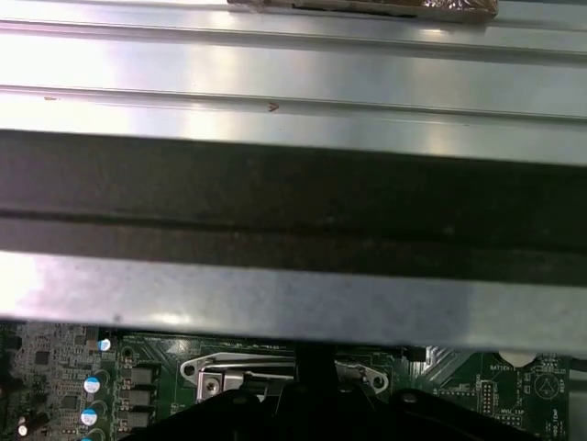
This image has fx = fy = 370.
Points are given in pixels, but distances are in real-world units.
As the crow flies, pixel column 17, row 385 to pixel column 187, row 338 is 87 mm.
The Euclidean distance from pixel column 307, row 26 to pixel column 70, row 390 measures 237 mm.
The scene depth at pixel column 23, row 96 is 216 mm.
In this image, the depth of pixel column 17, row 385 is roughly 178 mm.
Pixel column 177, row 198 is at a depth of 35 mm.
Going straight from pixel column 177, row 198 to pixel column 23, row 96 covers 247 mm.
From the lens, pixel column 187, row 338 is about 180 mm away.
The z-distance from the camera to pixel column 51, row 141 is 35 mm.
